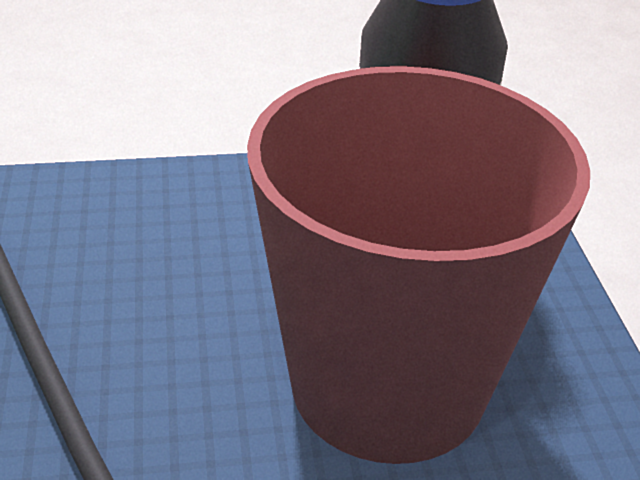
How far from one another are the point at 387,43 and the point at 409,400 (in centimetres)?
10.8

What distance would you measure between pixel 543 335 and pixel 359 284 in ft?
0.363

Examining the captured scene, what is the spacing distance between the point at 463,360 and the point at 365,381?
0.078ft

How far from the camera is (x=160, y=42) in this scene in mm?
2186

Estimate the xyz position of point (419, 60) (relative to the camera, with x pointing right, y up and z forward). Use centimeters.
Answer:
(2.9, 5.2, 27.1)

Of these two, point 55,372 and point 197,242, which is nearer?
point 55,372

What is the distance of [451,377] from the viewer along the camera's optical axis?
222mm

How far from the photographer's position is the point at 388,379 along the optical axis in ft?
0.723

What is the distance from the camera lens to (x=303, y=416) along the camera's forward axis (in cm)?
25.8

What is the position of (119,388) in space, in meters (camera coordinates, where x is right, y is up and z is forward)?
(-0.057, -0.042, 0.266)

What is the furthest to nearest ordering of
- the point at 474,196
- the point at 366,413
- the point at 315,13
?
1. the point at 315,13
2. the point at 474,196
3. the point at 366,413

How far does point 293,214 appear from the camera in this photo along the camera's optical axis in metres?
0.198

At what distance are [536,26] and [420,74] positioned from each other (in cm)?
219.4

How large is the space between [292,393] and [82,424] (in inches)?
2.28

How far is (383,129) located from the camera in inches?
10.06

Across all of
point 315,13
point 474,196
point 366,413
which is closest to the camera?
point 366,413

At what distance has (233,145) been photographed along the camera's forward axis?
73.42 inches

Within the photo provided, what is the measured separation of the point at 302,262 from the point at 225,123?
1749 millimetres

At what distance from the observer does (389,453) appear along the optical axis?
0.805ft

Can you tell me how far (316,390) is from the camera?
0.784 feet

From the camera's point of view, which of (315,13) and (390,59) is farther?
(315,13)

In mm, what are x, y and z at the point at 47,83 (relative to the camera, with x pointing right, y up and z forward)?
(-588, 338, 2023)

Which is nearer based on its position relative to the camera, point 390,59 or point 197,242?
point 390,59
